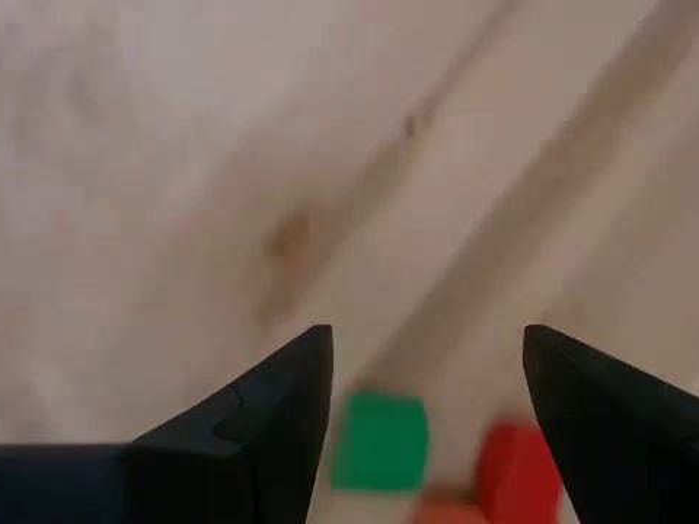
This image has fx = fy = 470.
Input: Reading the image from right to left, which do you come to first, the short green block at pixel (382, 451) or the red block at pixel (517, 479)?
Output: the red block
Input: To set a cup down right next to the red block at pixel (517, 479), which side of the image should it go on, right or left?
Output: right
